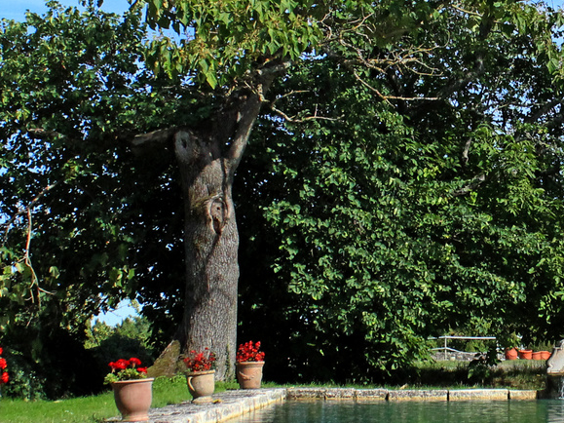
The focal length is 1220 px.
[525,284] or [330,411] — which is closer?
[330,411]

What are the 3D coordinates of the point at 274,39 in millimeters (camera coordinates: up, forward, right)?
(2045, 14746, -86)

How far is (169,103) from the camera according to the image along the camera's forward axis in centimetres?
2045

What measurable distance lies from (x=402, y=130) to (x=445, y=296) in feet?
10.2

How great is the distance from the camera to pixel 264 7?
14717mm

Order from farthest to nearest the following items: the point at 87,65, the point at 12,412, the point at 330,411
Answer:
1. the point at 87,65
2. the point at 330,411
3. the point at 12,412

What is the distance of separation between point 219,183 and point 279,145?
251 cm

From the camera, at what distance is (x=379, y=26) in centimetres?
1782

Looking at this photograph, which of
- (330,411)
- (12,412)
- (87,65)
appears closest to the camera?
(12,412)

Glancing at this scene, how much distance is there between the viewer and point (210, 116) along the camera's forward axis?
67.6 ft

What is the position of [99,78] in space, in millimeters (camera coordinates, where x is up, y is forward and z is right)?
(2194, 20867, -2892)

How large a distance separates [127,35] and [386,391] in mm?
7302

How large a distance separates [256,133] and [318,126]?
143 centimetres

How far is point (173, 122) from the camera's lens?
20.7 meters

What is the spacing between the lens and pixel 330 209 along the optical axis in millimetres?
21358

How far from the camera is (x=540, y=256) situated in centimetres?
2178

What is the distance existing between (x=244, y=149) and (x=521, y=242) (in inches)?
202

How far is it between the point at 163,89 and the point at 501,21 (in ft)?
18.9

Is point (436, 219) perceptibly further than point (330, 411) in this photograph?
Yes

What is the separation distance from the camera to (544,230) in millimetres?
22061

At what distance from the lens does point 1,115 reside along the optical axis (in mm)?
20632

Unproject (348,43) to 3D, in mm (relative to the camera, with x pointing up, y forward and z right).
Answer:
(2456, 17968, 957)

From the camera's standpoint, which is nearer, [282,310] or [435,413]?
[435,413]
